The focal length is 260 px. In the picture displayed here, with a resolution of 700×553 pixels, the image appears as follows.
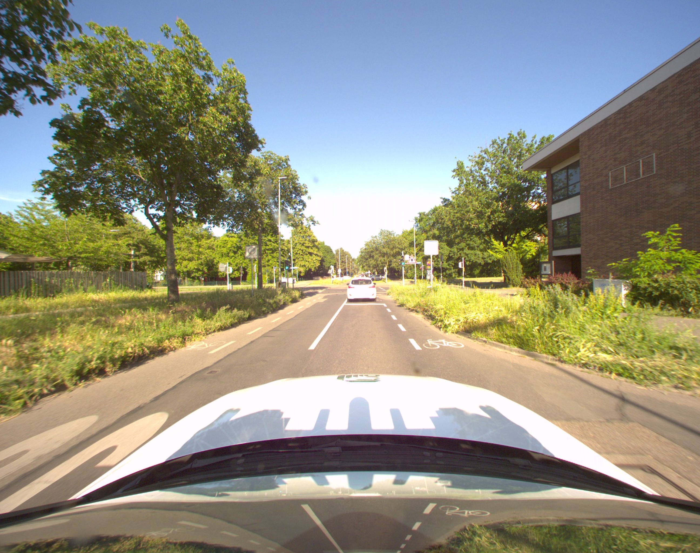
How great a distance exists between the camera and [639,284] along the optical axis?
8610mm

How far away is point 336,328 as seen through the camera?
25.5ft

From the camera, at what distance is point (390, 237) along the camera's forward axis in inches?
2211

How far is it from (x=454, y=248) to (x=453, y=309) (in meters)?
49.3

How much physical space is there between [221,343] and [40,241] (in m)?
16.0

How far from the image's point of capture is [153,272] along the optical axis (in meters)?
52.0

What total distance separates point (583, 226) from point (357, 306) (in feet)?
47.4

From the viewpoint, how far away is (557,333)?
15.2 ft

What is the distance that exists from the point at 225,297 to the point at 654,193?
19609mm

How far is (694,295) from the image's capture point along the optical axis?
293 inches

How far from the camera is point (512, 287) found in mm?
21229

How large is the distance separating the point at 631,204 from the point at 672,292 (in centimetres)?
763

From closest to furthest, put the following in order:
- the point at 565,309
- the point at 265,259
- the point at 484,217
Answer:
the point at 565,309, the point at 484,217, the point at 265,259

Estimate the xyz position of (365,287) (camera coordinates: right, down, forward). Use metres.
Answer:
(0.60, 0.69, 15.05)

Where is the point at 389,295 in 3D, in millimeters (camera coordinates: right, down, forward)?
(2614, 1537, 19705)

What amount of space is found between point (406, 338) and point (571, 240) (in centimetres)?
1986

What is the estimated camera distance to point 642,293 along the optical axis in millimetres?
8690

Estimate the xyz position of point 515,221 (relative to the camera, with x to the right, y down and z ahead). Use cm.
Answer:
(1567, -516, 2550)

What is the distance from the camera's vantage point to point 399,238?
184 feet

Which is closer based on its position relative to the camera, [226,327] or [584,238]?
[226,327]

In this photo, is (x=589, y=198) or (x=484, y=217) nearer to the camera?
(x=589, y=198)

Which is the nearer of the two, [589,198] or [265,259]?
[589,198]

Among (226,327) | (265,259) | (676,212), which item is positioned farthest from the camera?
(265,259)
